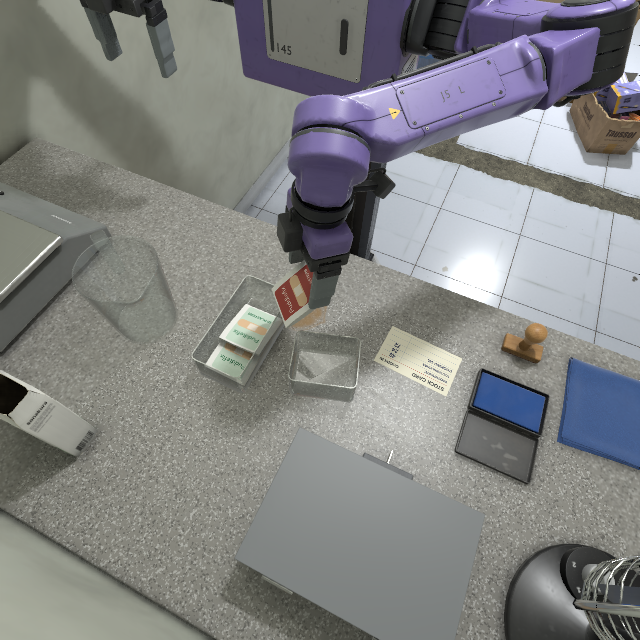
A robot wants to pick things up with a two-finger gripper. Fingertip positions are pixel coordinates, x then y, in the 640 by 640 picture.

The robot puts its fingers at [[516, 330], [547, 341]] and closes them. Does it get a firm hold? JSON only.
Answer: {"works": true}

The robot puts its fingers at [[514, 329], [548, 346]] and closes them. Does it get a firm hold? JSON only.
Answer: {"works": true}

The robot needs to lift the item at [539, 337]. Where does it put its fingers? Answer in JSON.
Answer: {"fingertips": [[518, 326], [545, 351]]}

